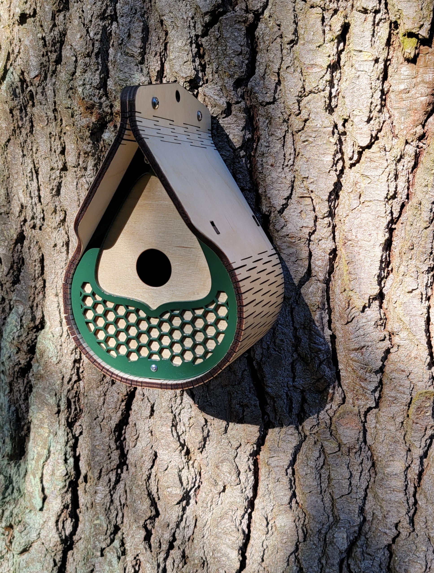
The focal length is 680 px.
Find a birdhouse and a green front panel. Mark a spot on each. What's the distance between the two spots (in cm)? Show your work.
Birdhouse: pixel (167, 251), depth ≈ 58.7 cm
Green front panel: pixel (157, 327), depth ≈ 59.2 cm
Offset in the image plane ≈ 6.7 cm
Depth offset = 59.2 - 58.7 = 0.5 cm
Total distance = √(offset in the image plane² + depth offset²) = √(6.7² + 0.5²) = 6.7 cm
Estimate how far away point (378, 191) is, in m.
0.668
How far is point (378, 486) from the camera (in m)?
0.704
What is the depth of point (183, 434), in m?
0.733
